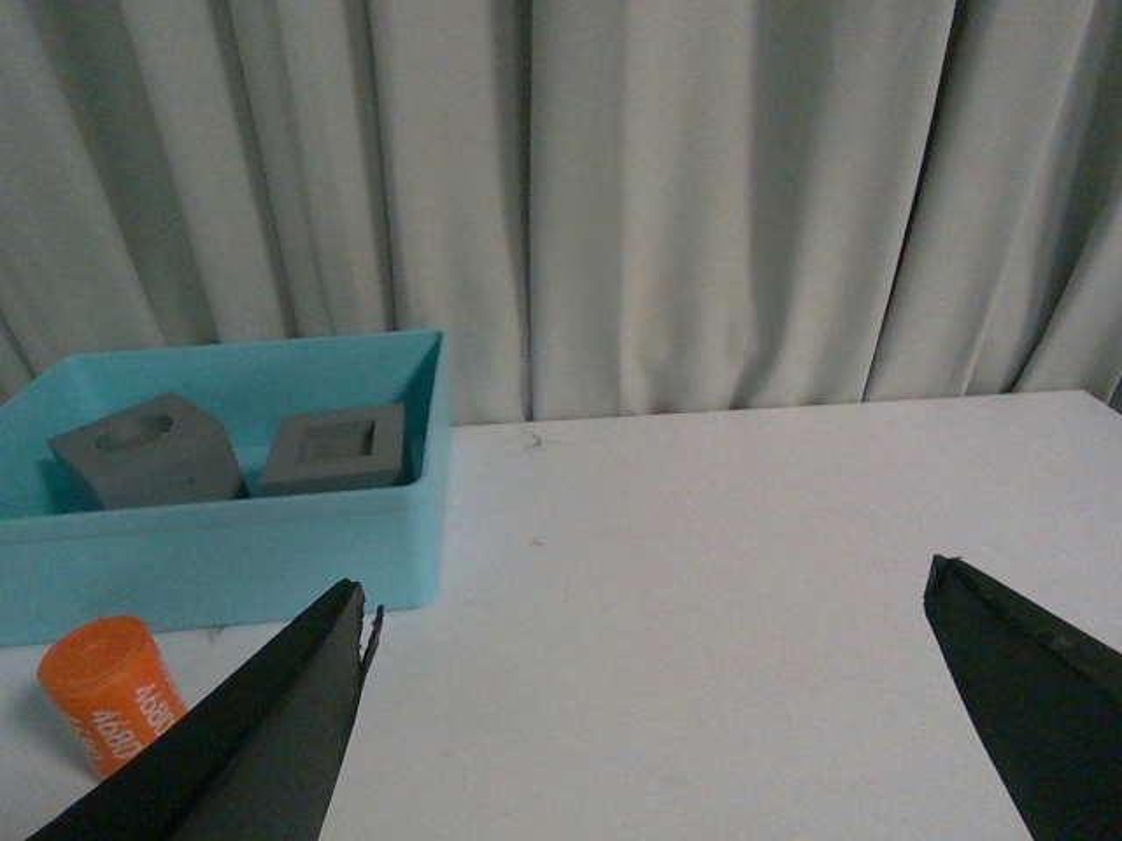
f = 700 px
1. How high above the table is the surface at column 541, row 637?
Its height is 0.0 cm.
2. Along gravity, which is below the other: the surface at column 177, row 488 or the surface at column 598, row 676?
The surface at column 598, row 676 is lower.
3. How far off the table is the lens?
It's 34.0 cm up.
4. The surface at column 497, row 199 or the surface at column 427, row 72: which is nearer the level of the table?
The surface at column 497, row 199 is lower.
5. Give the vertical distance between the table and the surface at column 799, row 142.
Its height is 24.1 cm.
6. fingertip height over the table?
I'd estimate 26.8 cm.
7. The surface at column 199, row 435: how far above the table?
It's 8.4 cm up.
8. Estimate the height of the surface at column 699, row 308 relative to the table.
Its height is 10.3 cm.
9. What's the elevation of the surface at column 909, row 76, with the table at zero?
Its height is 28.6 cm.
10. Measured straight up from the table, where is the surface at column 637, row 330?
It's 8.5 cm up.
